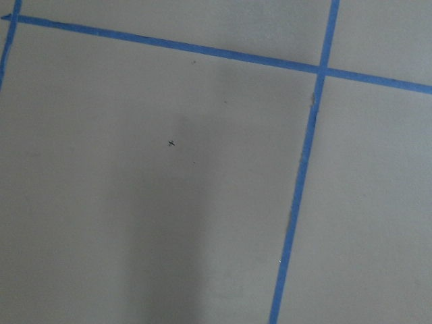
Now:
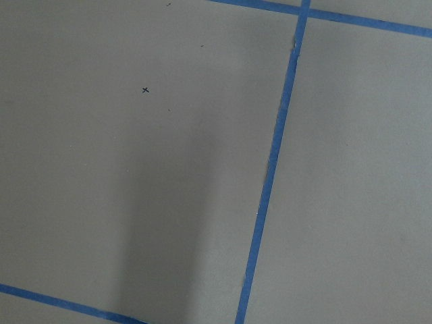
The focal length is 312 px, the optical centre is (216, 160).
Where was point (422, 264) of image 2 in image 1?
out of view
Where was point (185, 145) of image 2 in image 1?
[210, 196]
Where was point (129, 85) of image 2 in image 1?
[156, 138]
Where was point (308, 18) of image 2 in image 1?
[326, 77]
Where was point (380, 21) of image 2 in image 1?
[393, 80]
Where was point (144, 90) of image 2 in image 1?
[170, 143]
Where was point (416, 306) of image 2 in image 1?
out of view
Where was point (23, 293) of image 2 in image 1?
out of view
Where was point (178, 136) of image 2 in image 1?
[204, 187]
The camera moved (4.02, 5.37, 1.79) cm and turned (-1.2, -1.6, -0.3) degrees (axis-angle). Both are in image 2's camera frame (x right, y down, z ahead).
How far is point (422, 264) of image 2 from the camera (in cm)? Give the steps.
Same point in image 1: out of view, so can't triangulate
Estimated depth: about 34.8 cm
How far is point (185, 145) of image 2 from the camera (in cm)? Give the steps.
Same point in image 1: (210, 196)
Lens distortion: small
Corrected for the turn = (210, 196) rotated by (1.2, 1.6, 0.3) degrees = (219, 189)
Disparity in y = 189 - 145 = 44 px
Pixels from centre = 189 - 160 = 29 px
Depth = (focal length * move down - pixels from centre * move ahead) / disparity = (312 * 5.37 - 29 * 1.79) / 44 = (1675.44 - 51.91) / 44 = 1623.53 / 44 = 36.9 cm
